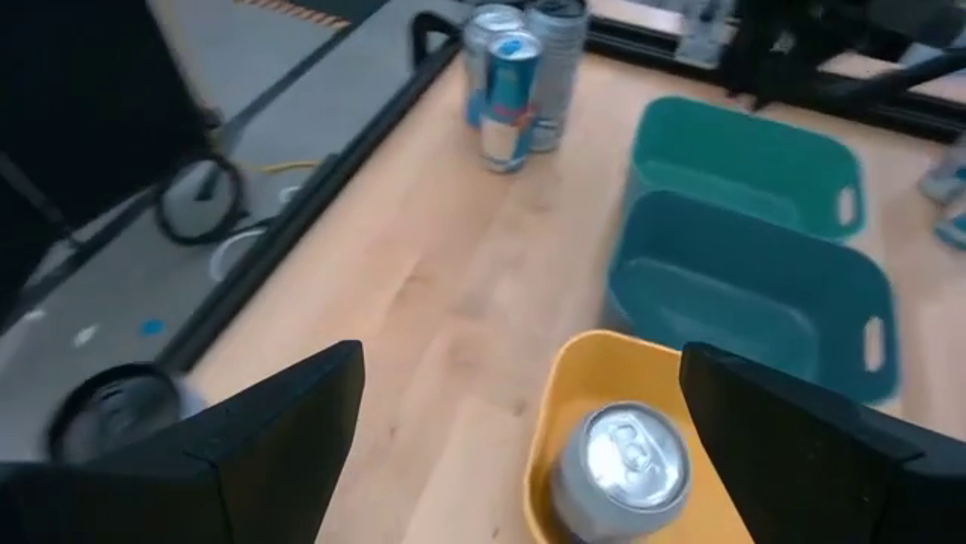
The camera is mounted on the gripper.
If a plan requires the silver soda can at (x=622, y=470) to be right of the gripper in the camera view, is that requirement met?
yes

Suppose a depth-based mist overlay is applied to the picture. Which of the silver soda can at (x=622, y=470) or the blue-marked can at (x=515, y=50) would be hidden less by the mist?
the silver soda can

Raising the minimum range of a depth filter until one of the silver soda can at (x=622, y=470) or the blue-marked can at (x=515, y=50) is dropped, which goes first?
the silver soda can

Taking image rows numbered from the top, is the row of the blue-marked can at (x=515, y=50) minus the row of the silver soda can at (x=622, y=470) positive or negative?
negative

Scanning the gripper right-to-left across the camera view, does it line up with the silver soda can at (x=622, y=470) after or before crossing where it is now?
before

In a top-to-bottom list of what's in the photo, would the silver soda can at (x=622, y=470) be placed after the blue-marked can at (x=515, y=50)?
yes

